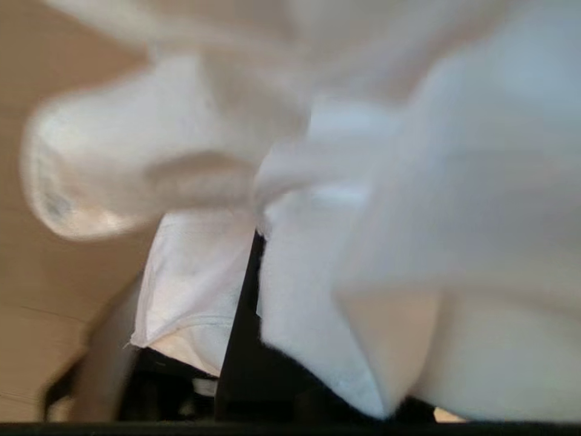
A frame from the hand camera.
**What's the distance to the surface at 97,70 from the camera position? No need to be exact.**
roughly 82 centimeters

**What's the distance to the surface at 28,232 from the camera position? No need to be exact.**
roughly 83 centimeters

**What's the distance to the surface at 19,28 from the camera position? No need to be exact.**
roughly 84 centimeters

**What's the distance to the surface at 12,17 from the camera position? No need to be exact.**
roughly 84 centimeters

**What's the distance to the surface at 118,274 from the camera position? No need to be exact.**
roughly 81 centimeters

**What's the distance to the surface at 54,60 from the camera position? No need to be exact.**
roughly 83 centimeters

